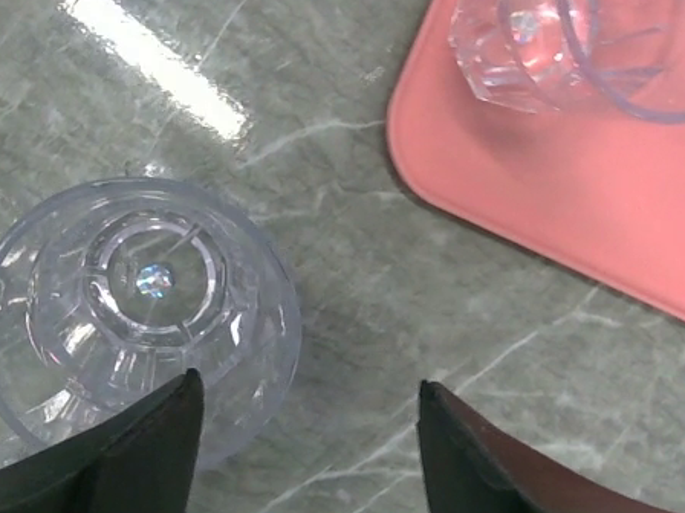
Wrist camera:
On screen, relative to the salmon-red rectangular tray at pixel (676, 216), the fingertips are lower.
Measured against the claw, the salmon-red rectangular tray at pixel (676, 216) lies right.
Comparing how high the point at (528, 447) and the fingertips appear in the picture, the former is lower.
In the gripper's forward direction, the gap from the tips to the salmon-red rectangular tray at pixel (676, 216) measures 14 cm.
